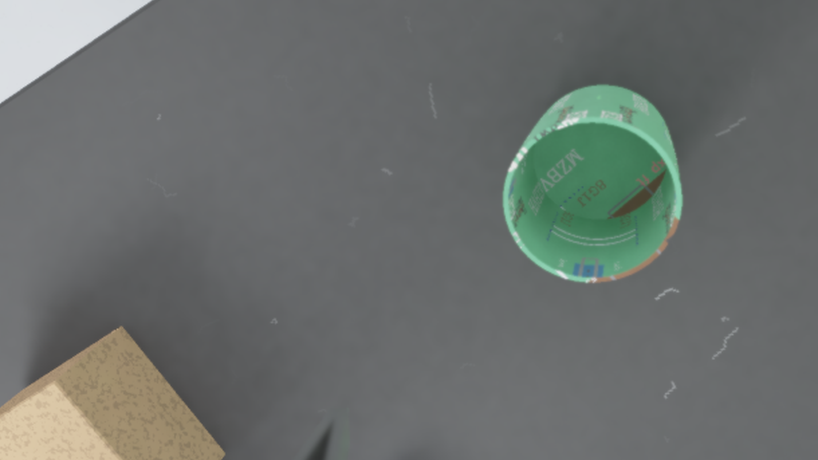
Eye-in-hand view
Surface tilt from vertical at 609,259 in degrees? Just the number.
1
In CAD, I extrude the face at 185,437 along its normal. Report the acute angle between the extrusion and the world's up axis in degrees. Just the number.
90
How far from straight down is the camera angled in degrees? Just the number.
27
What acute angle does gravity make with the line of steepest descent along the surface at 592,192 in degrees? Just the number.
90
